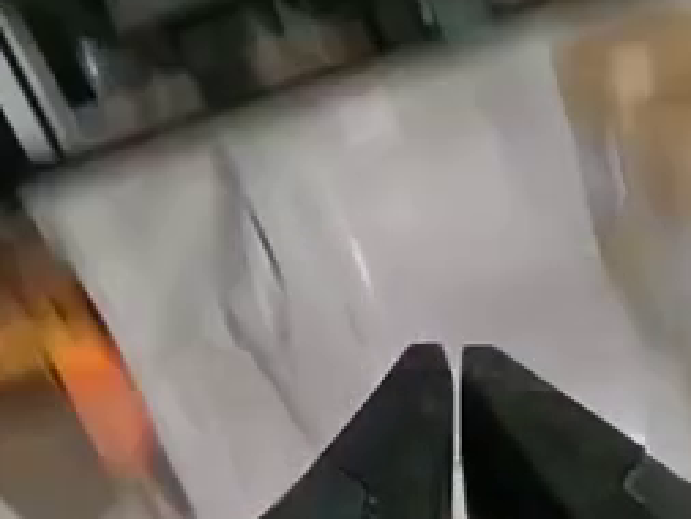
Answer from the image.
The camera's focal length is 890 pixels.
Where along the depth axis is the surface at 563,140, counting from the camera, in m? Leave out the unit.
0.50
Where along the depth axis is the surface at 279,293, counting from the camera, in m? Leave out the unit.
0.46
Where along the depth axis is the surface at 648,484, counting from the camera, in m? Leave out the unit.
0.07
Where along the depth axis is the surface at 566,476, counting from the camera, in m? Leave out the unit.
0.07
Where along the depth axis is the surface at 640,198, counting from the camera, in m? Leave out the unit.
0.25
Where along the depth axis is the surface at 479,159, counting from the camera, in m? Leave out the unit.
0.52
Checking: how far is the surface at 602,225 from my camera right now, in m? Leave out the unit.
0.33
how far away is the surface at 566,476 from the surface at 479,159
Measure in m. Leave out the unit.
0.46
